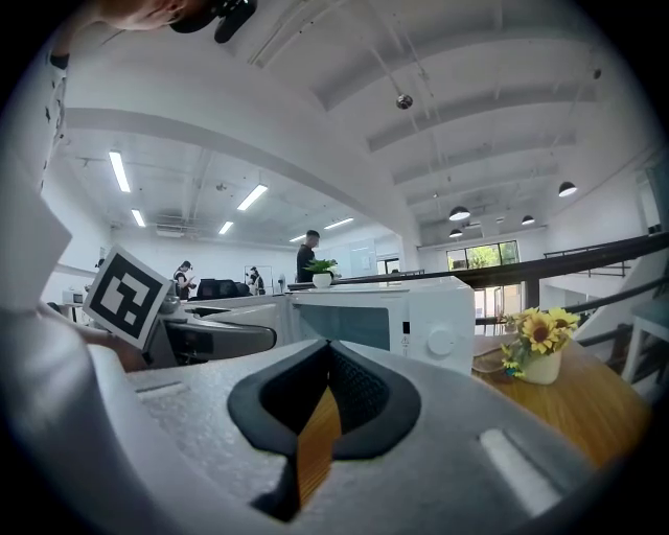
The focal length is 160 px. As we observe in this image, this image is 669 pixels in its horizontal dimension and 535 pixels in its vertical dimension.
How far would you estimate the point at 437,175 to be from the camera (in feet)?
10.39

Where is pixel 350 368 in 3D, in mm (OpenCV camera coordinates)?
(10, 58, 80)

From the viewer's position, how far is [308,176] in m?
1.59

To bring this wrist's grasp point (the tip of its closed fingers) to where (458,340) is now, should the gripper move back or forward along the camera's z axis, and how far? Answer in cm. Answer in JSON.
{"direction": "forward", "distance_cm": 7.0}

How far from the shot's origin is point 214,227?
4.78m

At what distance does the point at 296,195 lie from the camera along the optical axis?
406.2 cm

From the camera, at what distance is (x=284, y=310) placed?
1.423 feet

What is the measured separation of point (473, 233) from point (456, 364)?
6323 millimetres

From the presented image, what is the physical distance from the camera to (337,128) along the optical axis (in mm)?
2071

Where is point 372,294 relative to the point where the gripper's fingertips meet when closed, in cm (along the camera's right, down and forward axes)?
(8.5, 0.2, 19.1)

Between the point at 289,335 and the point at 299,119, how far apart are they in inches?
87.84

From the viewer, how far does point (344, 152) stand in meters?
2.15

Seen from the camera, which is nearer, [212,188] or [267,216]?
[212,188]

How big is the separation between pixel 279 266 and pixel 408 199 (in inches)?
198.74

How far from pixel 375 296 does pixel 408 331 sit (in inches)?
3.47

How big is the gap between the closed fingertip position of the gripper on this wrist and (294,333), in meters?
0.38

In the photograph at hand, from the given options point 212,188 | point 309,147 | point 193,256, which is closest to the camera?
point 309,147

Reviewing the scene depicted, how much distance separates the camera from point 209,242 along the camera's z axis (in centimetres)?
486.7

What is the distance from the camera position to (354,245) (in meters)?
5.33

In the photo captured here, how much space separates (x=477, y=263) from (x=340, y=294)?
6.17 metres

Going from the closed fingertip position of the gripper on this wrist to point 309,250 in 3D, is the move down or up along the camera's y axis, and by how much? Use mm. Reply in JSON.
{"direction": "up", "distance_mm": 261}

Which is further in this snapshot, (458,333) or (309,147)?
(309,147)

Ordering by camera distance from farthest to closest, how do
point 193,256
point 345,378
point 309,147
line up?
point 193,256 → point 309,147 → point 345,378

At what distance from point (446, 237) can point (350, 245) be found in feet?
11.24

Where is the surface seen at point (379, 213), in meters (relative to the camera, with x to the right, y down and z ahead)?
(0.906, -0.992, 2.876)

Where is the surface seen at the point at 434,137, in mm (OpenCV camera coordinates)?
(2006, -2529, 2291)

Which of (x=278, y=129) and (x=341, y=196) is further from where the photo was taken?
(x=341, y=196)
